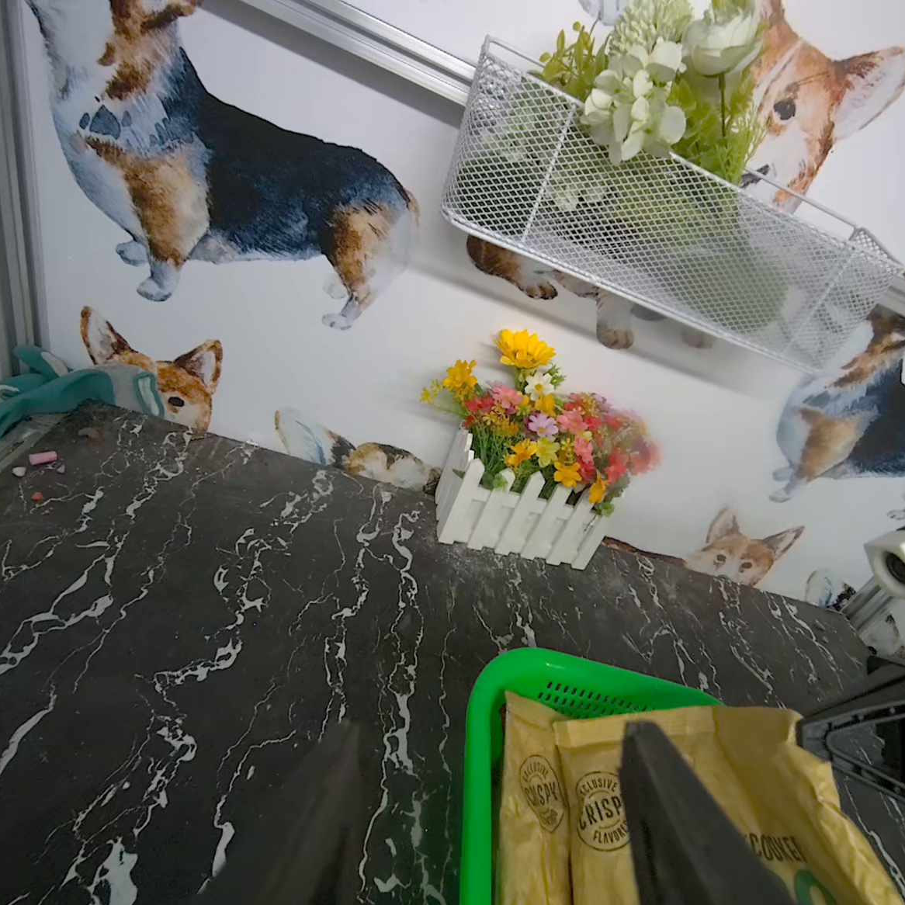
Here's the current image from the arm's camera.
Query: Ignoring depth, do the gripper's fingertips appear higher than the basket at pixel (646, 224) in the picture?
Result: No
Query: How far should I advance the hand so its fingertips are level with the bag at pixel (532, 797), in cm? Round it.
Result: 15
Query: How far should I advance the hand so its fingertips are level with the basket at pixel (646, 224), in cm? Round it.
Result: 39
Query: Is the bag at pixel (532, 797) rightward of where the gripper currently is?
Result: Yes
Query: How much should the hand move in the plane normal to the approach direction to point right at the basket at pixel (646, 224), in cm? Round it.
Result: right: 12, then up: 5
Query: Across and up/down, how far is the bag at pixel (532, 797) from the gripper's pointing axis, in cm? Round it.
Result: right: 2, then down: 25
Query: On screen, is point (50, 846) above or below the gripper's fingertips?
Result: Below
